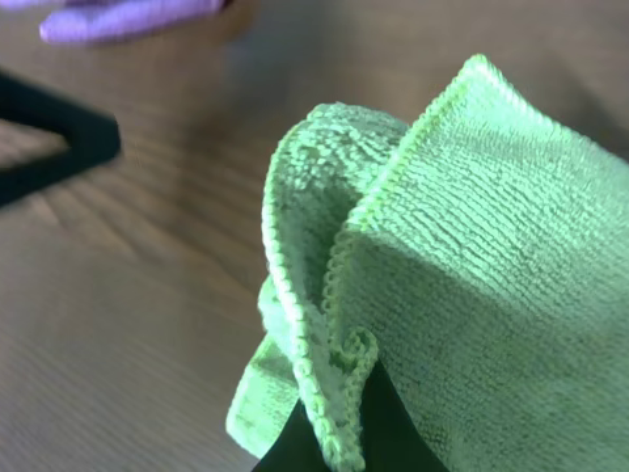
Tell me which of pixel 20,46 and pixel 164,256 is more distant from the lens. -> pixel 20,46
Tell me the distance from the viewpoint to pixel 93,258. (Unit: metres) Number only. -> 0.26
depth of pixel 349,45
(Unit: metres) Number only. -> 0.23
What is the distance between pixel 20,46 and pixel 539,101, measured point to point? (Unit: metres) Number only. -> 0.40
Please verify whether the lens is less than 0.1m from pixel 45,433. Yes or no? -> no
What's the depth of pixel 0,295 in this frame? (Unit: metres) Number only. -> 0.29
